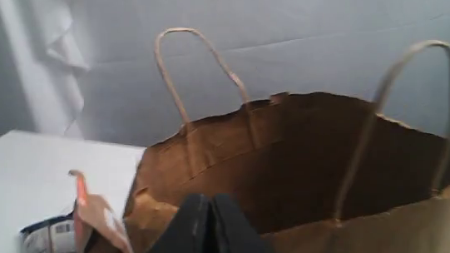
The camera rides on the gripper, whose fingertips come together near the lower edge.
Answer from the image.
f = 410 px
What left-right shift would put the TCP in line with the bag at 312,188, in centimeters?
11.5 centimeters right
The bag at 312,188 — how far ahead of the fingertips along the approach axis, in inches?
11.0 inches
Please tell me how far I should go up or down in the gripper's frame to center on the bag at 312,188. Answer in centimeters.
13.3 centimeters down
